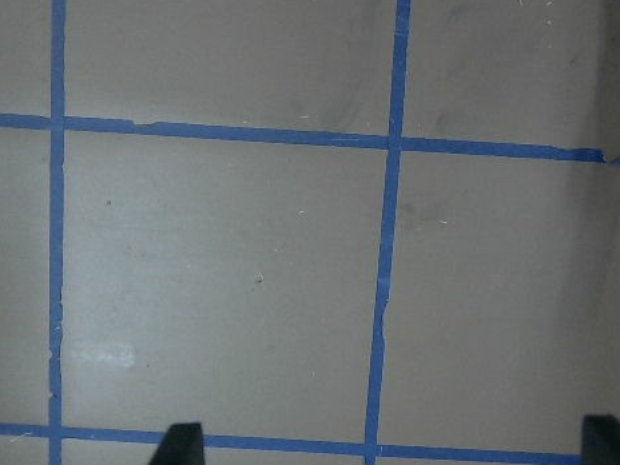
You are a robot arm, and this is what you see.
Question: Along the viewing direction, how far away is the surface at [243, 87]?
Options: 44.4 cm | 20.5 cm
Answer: 44.4 cm

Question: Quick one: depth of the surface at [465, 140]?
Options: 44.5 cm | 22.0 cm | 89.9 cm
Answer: 44.5 cm

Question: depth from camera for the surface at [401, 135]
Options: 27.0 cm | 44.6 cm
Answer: 44.6 cm

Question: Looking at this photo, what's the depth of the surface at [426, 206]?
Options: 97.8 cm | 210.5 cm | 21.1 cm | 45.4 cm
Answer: 45.4 cm

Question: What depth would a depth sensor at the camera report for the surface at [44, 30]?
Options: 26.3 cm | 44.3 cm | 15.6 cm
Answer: 44.3 cm

